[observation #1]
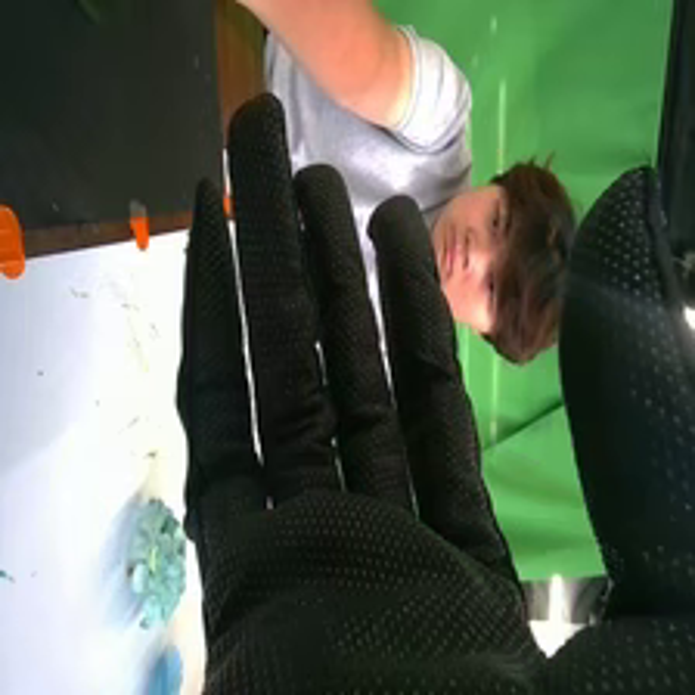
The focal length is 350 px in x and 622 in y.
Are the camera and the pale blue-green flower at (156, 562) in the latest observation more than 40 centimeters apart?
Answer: No
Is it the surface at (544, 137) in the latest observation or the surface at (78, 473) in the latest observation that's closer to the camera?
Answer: The surface at (78, 473) in the latest observation
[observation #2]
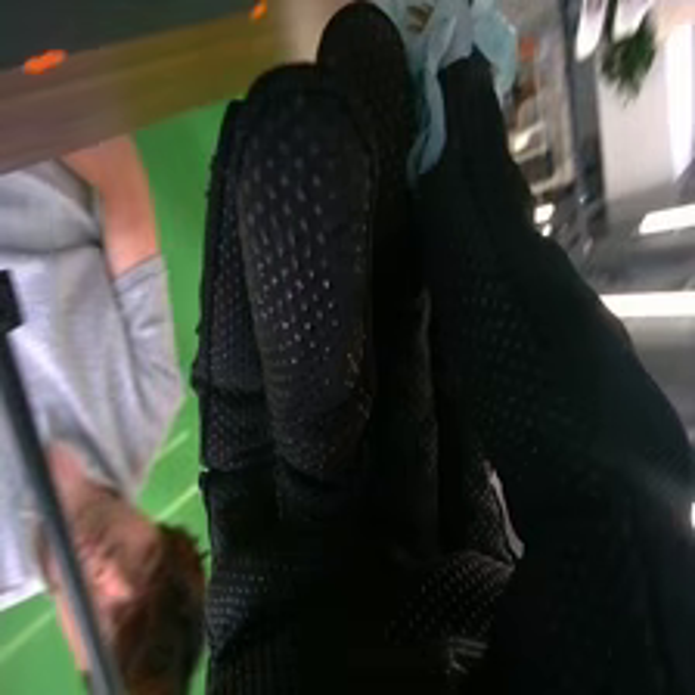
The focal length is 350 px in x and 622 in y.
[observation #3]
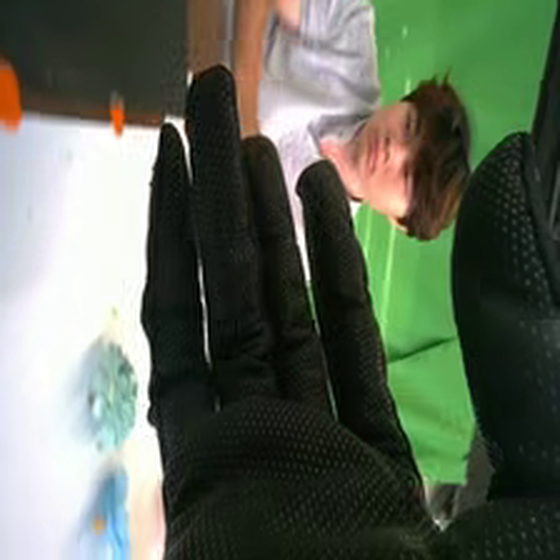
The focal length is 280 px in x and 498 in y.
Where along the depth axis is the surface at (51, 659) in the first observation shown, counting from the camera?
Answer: Around 17.3 centimeters
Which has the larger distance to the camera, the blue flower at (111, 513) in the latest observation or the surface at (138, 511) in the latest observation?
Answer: The surface at (138, 511) in the latest observation
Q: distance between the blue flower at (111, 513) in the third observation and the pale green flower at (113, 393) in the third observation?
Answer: Around 6.8 centimeters
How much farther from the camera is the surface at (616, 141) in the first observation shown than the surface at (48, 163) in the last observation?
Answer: 97.5 centimeters
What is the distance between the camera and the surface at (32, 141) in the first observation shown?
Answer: Around 16.5 centimeters
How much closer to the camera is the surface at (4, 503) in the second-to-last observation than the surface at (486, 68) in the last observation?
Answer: 55.1 centimeters
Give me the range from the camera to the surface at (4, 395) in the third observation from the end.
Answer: Around 15.3 centimeters
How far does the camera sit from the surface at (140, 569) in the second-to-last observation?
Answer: Around 60.5 centimeters
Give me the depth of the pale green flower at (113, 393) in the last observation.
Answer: Around 20.7 centimeters
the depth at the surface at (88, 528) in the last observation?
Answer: Around 22.1 centimeters
